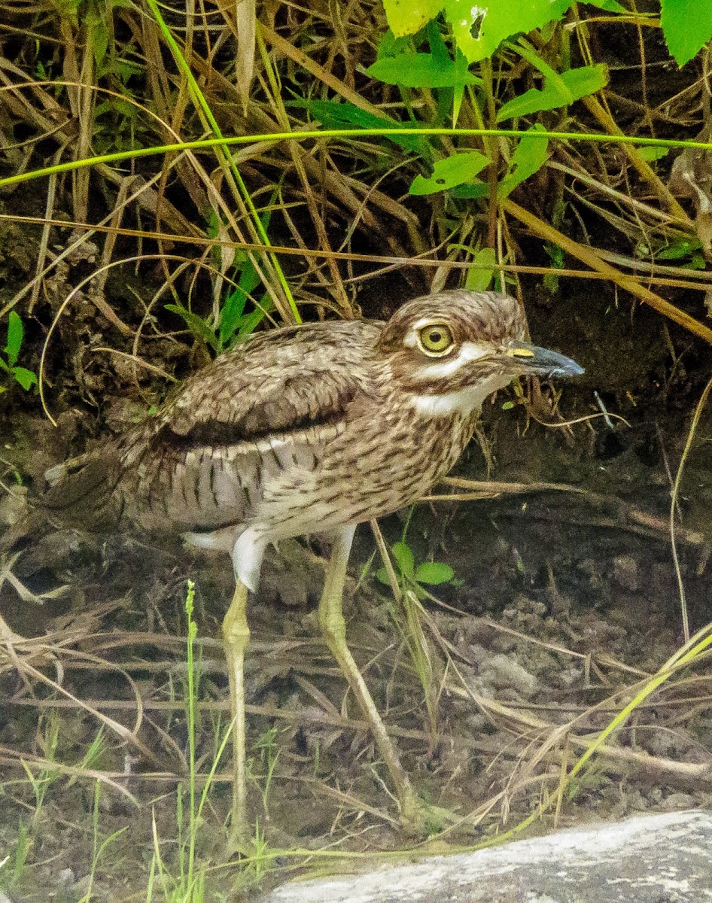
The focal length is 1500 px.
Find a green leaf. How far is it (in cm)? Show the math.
Pixel: (360, 120)
Endpoints: (291, 102), (421, 138)
Apparent size = √((421 − 291)² + (138 − 102)²) = 135 px
Physical size ≈ 7.3 cm
Depth = focal length × physical size ÷ apparent size = 1500 × 7.3 ÷ 135 = 81.1 cm
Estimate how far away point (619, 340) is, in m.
0.865
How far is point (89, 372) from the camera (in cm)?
87.6
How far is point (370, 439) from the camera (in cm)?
74.5
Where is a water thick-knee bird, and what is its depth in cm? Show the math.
Pixel: (310, 452)
Endpoints: (80, 524), (518, 303)
Apparent size = √((518 − 80)² + (524 − 303)²) = 491 px
Physical size ≈ 24.8 cm
Depth = focal length × physical size ÷ apparent size = 1500 × 24.8 ÷ 491 = 75.8 cm
